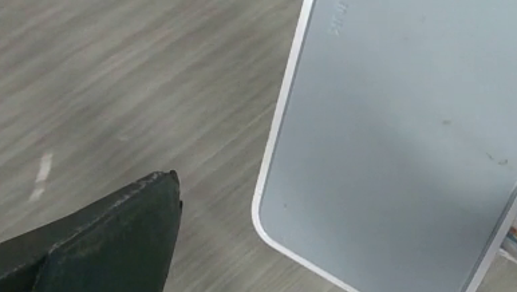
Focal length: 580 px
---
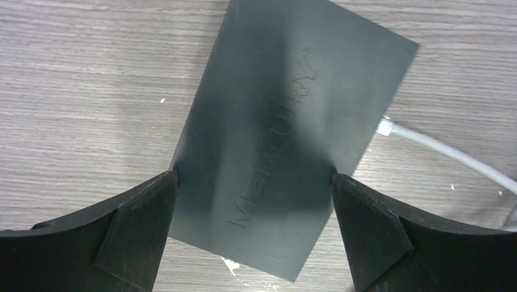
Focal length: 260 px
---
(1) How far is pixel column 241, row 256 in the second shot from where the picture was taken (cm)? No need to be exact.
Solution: 16
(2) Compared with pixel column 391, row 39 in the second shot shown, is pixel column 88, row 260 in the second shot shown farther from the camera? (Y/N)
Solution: N
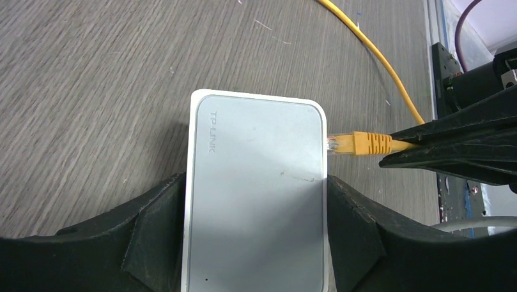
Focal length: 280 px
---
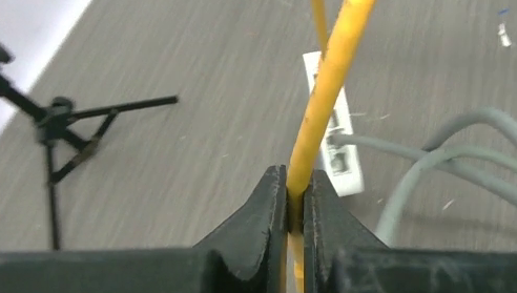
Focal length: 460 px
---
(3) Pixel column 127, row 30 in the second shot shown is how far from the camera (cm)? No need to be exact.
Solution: 16
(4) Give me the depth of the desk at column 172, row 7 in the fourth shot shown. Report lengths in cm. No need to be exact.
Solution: 59
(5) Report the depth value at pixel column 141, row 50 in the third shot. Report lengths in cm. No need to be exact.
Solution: 16
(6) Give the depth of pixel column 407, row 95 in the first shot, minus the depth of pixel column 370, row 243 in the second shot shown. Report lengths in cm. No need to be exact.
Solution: 3
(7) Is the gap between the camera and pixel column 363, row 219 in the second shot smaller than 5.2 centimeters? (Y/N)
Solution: N
